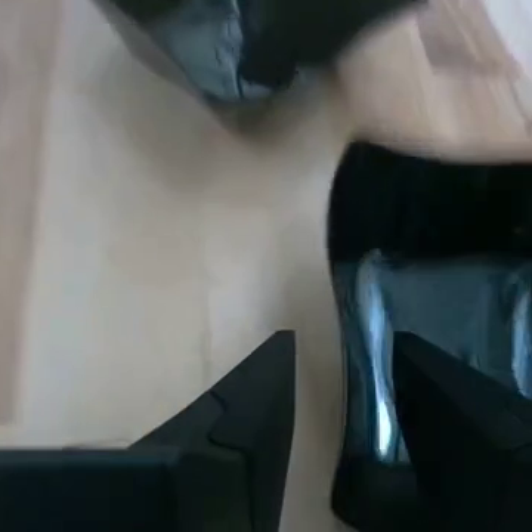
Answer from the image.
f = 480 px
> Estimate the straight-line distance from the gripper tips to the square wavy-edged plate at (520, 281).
6.2 cm
